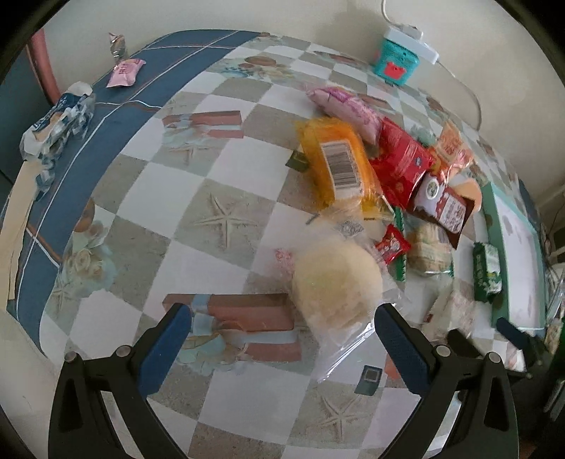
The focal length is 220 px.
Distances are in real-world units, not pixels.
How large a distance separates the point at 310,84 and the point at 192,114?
17.3 cm

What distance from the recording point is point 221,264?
154 mm

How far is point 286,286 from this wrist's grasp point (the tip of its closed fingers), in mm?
26

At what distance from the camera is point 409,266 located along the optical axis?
17.6 centimetres

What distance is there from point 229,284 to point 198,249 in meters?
0.035

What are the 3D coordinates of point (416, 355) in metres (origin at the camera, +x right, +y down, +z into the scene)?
(0.051, 0.043, 0.063)

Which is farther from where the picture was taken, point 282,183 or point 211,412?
point 282,183

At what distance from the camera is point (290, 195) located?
18.1 centimetres

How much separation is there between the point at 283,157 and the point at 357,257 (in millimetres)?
123

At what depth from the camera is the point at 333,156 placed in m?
0.156

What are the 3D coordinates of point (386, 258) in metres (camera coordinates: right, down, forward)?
(0.085, 0.013, 0.162)

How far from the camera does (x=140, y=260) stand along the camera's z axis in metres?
0.144

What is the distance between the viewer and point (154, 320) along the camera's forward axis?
132mm

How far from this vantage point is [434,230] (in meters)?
0.172

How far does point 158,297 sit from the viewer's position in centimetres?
13.8

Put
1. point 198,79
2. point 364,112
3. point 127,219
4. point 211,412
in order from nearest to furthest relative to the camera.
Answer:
point 211,412, point 127,219, point 364,112, point 198,79

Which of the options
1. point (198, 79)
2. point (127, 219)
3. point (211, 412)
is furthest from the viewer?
point (198, 79)

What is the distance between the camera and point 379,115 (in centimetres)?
19.8

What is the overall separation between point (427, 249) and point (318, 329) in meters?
0.125

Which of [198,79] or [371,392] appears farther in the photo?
[198,79]

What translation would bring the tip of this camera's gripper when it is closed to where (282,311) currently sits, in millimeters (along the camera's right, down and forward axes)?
(1, 14, 18)

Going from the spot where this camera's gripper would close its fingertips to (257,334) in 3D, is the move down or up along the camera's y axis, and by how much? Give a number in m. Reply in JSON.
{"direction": "down", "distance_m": 0.029}

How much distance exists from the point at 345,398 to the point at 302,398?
0.035 meters

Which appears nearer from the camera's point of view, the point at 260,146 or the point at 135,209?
the point at 135,209

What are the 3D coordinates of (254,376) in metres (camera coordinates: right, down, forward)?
(-0.019, 0.093, 0.129)

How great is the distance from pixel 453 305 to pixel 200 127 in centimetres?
30.8

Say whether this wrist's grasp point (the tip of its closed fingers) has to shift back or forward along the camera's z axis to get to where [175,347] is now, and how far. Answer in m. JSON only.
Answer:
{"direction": "back", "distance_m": 0.048}
